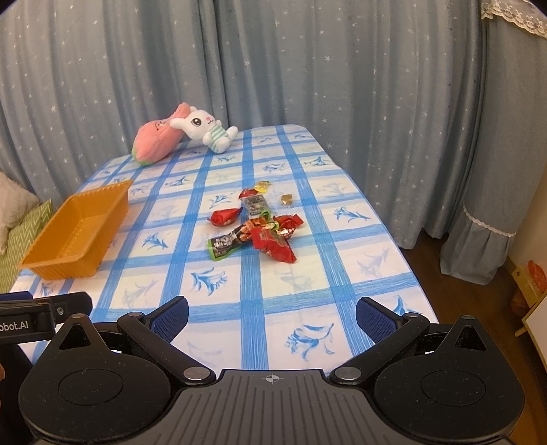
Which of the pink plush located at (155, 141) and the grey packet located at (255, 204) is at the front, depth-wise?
The grey packet
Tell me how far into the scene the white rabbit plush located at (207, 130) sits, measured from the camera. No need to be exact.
Approximately 705 millimeters
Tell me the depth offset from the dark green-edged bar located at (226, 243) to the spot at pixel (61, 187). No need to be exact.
Approximately 620 millimeters
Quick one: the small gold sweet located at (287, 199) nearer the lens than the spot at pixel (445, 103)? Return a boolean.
True
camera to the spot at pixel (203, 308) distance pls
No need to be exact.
Approximately 317 millimeters
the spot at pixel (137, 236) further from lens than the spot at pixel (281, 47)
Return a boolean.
False
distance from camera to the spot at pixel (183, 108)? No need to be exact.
Approximately 695 millimeters
